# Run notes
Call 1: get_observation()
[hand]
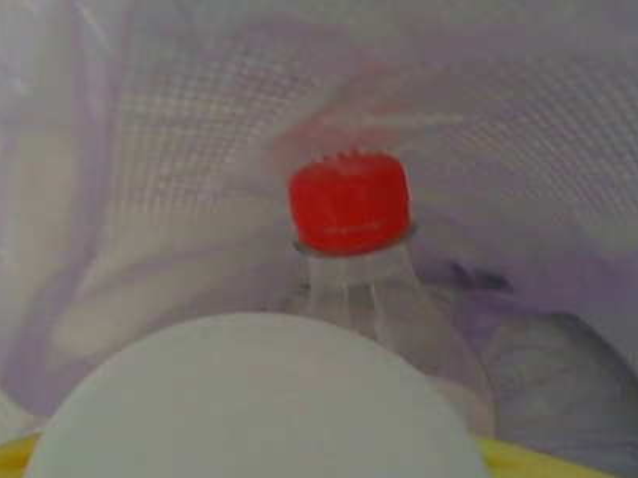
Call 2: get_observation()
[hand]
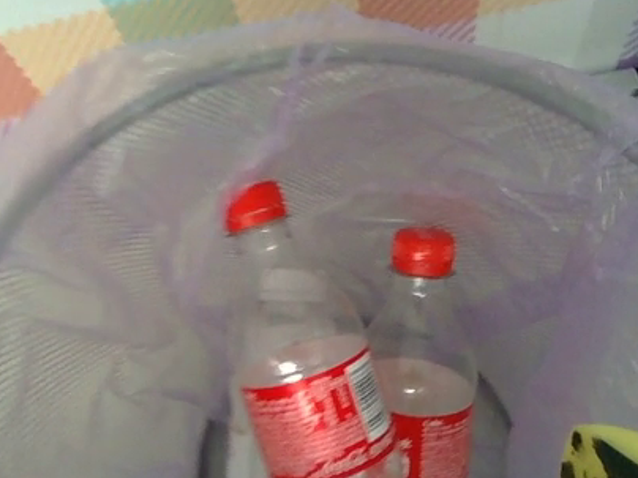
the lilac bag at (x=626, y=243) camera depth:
8 inches
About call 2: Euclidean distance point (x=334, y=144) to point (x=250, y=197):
2 inches
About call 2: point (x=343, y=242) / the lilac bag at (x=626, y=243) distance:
6 inches
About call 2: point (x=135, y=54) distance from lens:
9 inches
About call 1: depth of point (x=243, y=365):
3 inches
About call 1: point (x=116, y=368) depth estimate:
3 inches
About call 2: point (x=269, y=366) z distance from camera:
11 inches
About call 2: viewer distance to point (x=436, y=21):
19 inches
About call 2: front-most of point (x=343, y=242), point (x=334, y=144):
Point (x=334, y=144)
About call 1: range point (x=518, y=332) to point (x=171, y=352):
10 inches
